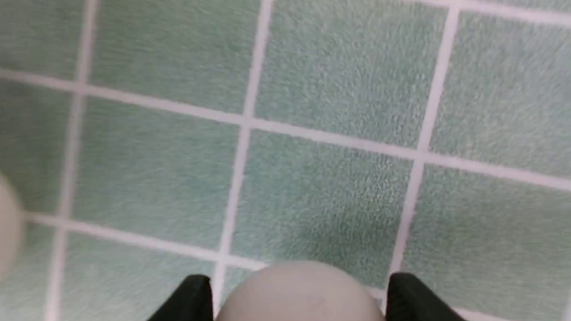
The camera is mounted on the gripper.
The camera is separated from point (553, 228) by 0.128 m.
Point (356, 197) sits 0.132 m from the camera.
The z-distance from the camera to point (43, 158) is 0.140 m.
